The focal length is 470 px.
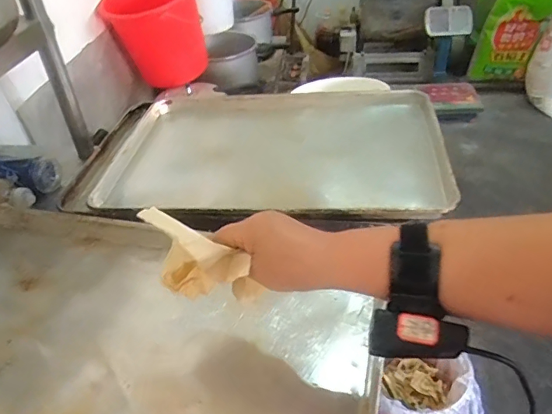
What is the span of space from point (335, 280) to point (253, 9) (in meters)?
2.136

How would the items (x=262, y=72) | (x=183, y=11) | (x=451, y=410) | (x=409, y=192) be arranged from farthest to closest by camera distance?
(x=262, y=72) > (x=183, y=11) > (x=451, y=410) > (x=409, y=192)

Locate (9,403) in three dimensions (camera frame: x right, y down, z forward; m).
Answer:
(-0.265, 0.196, 0.464)

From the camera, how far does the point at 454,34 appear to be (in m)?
2.564

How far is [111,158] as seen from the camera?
890mm

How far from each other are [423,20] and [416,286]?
265.1 cm

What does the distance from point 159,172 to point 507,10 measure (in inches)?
88.12

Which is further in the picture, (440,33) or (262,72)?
(440,33)

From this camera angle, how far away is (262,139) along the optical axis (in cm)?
93.6

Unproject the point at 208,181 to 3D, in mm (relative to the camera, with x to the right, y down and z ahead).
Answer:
(-125, -47, 858)

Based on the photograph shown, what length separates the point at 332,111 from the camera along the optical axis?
0.966 metres

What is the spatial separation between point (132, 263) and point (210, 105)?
54.6cm

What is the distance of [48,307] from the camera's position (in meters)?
0.552

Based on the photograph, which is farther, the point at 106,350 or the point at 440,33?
the point at 440,33

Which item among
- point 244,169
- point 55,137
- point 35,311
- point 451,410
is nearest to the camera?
point 35,311

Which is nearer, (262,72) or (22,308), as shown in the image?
(22,308)

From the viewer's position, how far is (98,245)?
0.623 metres

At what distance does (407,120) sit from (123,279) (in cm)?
61.3

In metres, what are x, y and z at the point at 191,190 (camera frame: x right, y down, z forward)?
(-0.153, -0.029, 0.844)

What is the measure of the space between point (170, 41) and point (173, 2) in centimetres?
15.1

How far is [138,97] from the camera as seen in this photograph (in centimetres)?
177.3

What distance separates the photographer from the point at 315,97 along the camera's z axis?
997 mm

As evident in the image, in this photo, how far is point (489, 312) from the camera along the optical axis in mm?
336
